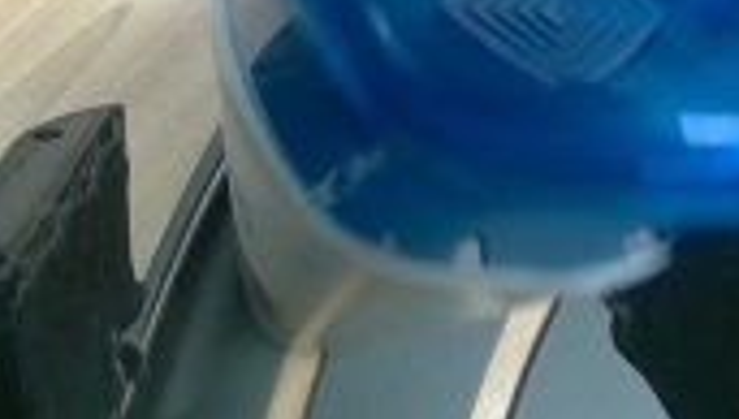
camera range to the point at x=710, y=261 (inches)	4
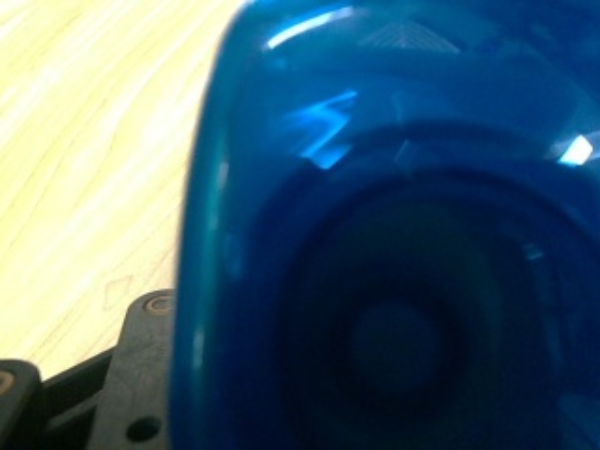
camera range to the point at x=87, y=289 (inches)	8
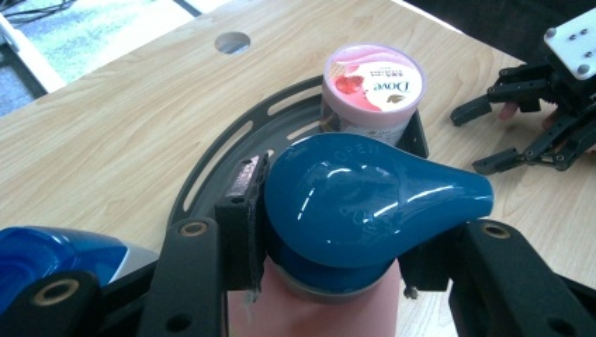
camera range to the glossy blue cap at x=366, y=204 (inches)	3
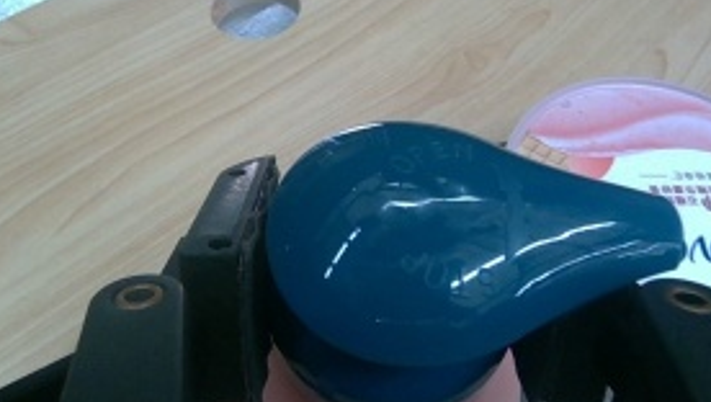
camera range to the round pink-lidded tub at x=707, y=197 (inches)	7
